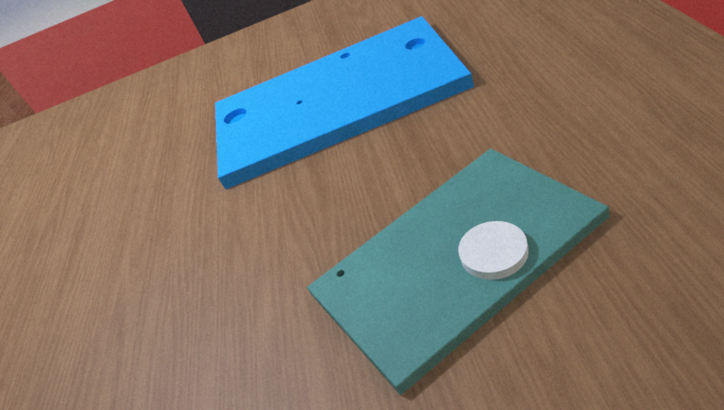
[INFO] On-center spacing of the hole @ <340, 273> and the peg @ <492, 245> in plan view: 8.9 centimetres
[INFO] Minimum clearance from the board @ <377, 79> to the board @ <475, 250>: 8.7 centimetres
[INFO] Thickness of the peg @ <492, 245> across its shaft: 3.6 centimetres
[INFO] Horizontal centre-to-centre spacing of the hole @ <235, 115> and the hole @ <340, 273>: 23.3 centimetres
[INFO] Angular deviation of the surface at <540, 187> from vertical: 90°
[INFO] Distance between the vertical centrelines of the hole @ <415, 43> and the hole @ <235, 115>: 17.1 centimetres
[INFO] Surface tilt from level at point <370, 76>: 0°
